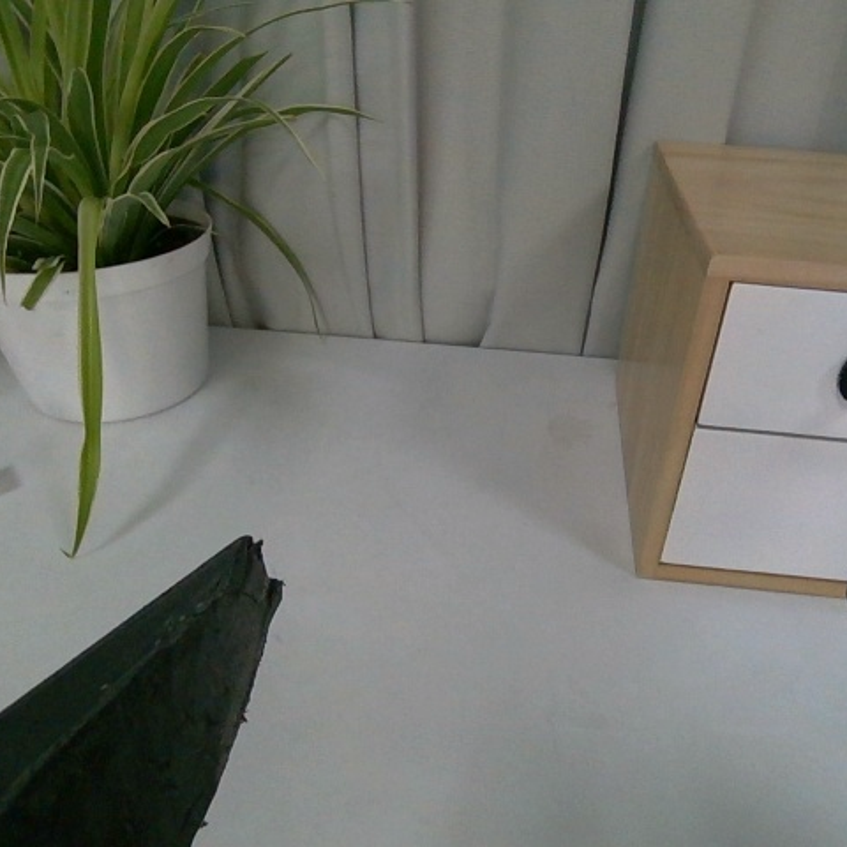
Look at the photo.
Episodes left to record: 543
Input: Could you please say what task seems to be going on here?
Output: No clear task can be made out, as the dark gripper finger is simply over the white surface without holding anything visible.
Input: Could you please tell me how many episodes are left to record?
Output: There are 543 episodes left to record.
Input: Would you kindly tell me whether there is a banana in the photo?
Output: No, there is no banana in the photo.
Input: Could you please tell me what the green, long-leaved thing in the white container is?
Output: It is a potted plant with long, pale-edged green leaves.
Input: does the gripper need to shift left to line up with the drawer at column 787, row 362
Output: no
